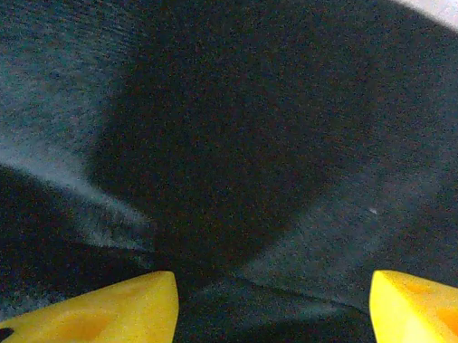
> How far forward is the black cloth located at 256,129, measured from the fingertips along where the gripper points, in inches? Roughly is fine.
~1 inch
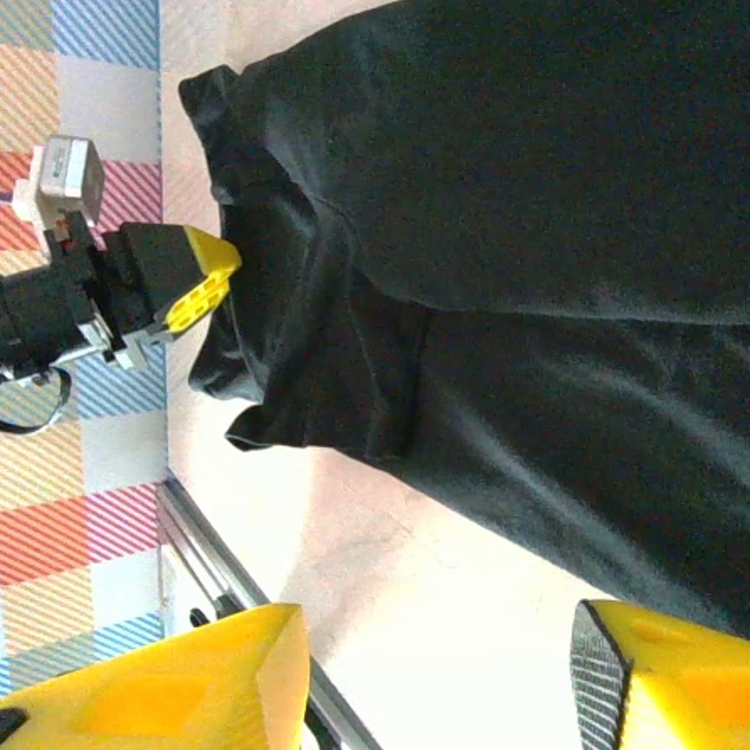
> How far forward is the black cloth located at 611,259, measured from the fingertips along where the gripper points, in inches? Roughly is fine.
~6 inches
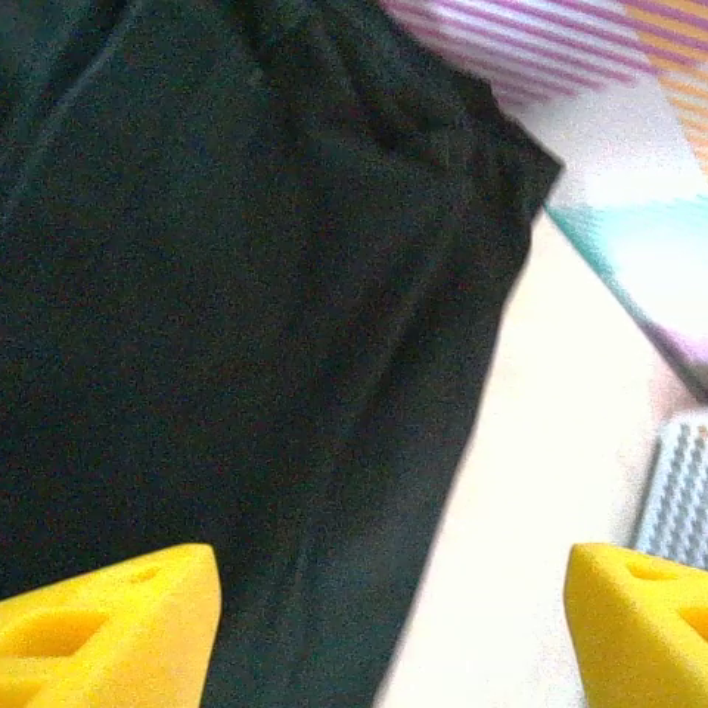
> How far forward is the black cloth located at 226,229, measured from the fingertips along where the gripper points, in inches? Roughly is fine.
~5 inches
